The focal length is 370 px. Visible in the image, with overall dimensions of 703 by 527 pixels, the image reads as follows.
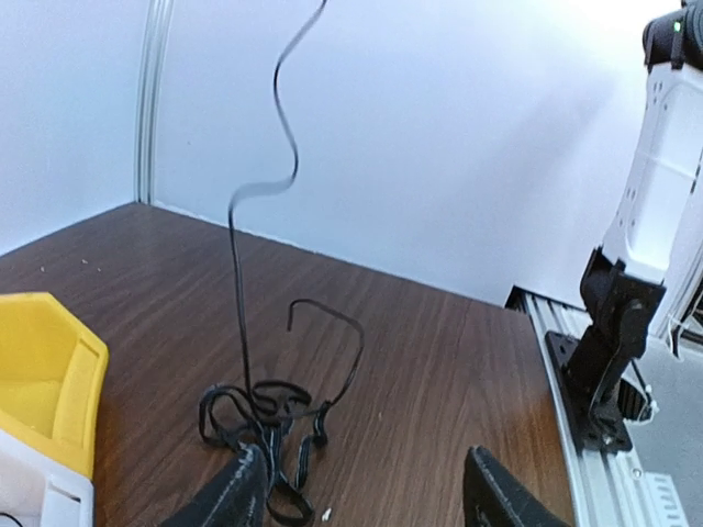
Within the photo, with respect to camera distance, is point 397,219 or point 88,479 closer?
point 88,479

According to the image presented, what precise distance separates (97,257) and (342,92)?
413 millimetres

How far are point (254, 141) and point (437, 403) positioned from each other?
0.482 metres

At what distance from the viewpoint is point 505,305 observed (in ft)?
1.856

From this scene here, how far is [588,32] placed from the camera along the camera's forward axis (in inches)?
14.74

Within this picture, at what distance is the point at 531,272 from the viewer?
53.5 cm

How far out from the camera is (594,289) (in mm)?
309

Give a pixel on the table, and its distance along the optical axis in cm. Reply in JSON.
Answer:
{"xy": [438, 362], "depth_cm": 35.9}

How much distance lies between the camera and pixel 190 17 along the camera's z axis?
1.620 ft

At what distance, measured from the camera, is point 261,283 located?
1.414 ft

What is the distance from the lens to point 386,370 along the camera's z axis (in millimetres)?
334

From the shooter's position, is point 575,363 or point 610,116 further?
point 610,116

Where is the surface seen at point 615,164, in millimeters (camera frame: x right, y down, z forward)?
(373, -163, 437)

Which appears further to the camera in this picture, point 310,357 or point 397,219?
point 397,219

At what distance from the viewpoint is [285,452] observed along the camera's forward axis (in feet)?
0.762

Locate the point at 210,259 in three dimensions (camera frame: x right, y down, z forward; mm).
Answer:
(-198, -20, 457)

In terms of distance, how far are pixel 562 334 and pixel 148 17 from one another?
2.796 feet
